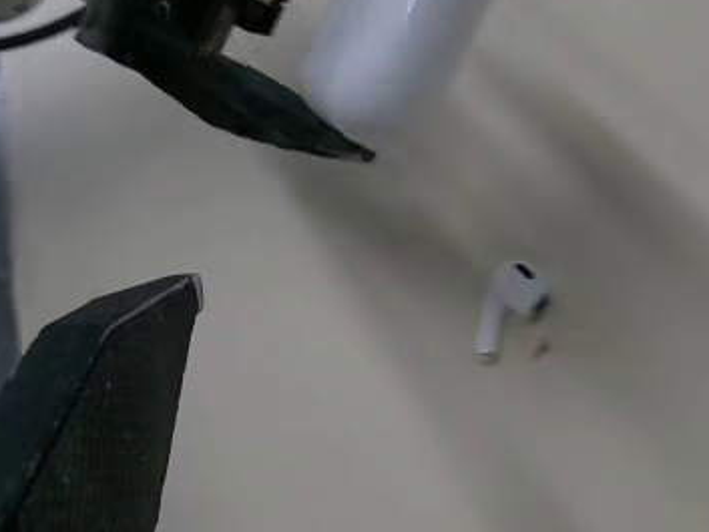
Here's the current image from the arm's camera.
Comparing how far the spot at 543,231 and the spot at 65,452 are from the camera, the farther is the spot at 543,231.
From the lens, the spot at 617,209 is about 0.233 meters away.
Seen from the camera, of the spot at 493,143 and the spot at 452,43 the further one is the spot at 493,143.
